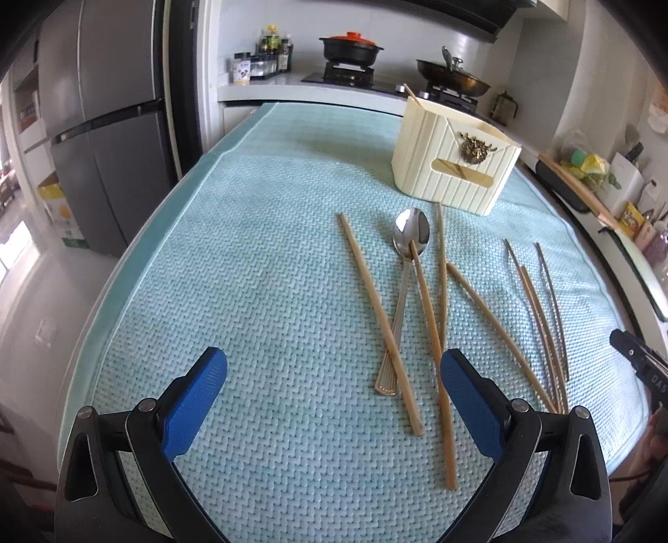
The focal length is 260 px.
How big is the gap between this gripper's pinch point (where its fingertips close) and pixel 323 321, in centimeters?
6.5

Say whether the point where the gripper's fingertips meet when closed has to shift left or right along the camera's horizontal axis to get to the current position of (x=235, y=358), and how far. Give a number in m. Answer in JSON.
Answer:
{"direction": "left", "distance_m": 0.067}

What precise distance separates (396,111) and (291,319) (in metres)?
0.714

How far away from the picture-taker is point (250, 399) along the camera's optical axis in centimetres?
14.8

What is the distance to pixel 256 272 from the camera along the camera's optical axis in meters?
0.219

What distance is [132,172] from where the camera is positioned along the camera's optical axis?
705 millimetres

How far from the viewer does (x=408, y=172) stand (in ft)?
1.029

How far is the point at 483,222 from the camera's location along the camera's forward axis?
328 millimetres

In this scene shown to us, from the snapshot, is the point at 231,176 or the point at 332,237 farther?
the point at 231,176

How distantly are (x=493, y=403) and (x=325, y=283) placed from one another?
169 mm

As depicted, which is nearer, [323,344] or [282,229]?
[323,344]

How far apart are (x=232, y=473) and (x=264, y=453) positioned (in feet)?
0.082

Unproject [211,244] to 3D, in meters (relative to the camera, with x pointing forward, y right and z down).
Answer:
(0.233, -0.118, -0.031)

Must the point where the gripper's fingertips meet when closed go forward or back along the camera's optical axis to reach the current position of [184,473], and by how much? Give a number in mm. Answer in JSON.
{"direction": "back", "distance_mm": 26}

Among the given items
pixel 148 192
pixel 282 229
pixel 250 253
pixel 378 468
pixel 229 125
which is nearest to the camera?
pixel 378 468

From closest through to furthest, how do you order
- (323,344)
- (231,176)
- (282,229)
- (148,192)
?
(323,344) → (282,229) → (231,176) → (148,192)

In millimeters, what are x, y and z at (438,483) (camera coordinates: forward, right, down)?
(118, 70, 135)

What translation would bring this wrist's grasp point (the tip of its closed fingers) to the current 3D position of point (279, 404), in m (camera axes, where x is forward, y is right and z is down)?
(0.018, -0.033, 0.047)

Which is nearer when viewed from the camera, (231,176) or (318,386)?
(318,386)

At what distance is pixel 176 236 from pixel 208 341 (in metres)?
0.133

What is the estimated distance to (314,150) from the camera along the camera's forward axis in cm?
39.1

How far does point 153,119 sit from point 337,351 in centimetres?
89.2

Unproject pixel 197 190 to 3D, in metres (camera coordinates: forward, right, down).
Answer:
(0.289, -0.175, -0.112)

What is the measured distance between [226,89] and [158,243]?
0.652 metres

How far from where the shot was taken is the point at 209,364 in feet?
0.304

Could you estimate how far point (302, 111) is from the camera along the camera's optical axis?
56.8cm

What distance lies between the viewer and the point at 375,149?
1.428 feet
